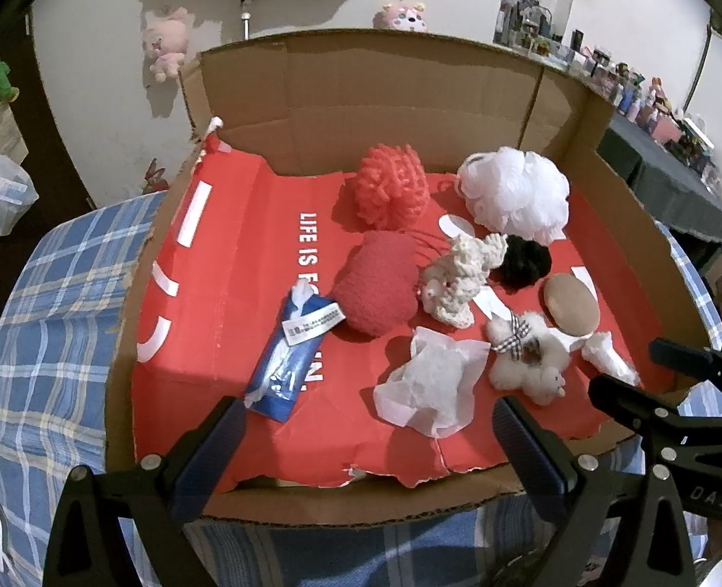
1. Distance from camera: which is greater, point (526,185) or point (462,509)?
Point (526,185).
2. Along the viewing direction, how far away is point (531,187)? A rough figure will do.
About 192 millimetres.
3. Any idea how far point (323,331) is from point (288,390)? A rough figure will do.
About 38 millimetres.
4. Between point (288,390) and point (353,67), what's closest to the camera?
Point (288,390).
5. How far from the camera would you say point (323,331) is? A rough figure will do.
About 164 millimetres.
